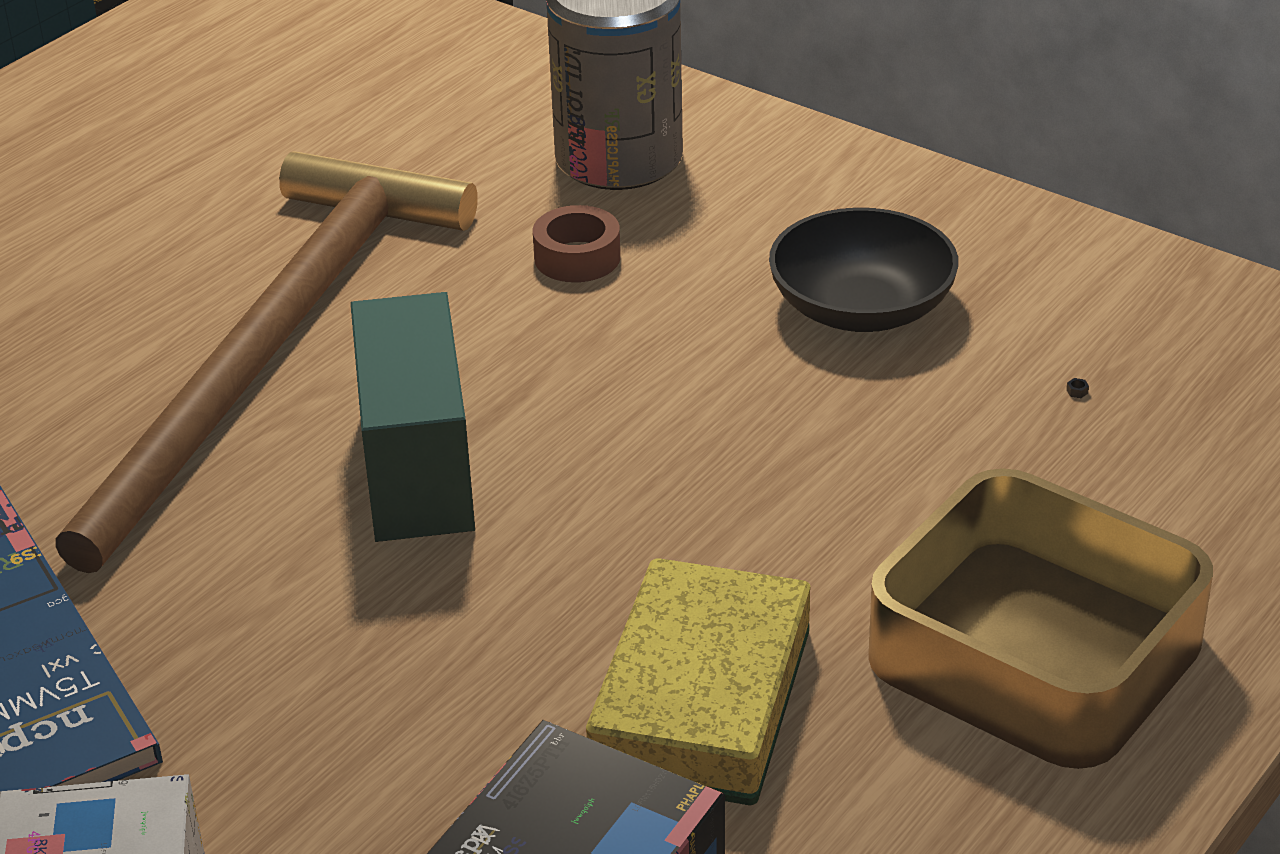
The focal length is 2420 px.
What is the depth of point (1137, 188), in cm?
165.1
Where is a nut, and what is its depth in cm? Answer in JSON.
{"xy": [1077, 388], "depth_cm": 121.0}
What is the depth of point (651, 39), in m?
1.32
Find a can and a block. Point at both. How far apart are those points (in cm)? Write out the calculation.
Can: pixel (616, 90), depth ≈ 133.2 cm
Block: pixel (412, 417), depth ≈ 110.1 cm
Offset across the image ≈ 20.2 cm
Depth offset = 133.2 − 110.1 = 23.1 cm
Total distance = √(offset across the image² + depth offset²) = √(20.2² + 23.1²) = 30.7 cm
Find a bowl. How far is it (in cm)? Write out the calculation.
Location: (863, 268)
Opposite edges: (771, 269), (957, 269)
Span in the image = 957 − 771 = 186 px
Real span ≈ 9.7 cm
Distance from the camera = focal length × real span / span in the image = 2420 × 9.7 / 186 = 126.2 cm
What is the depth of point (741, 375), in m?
1.23
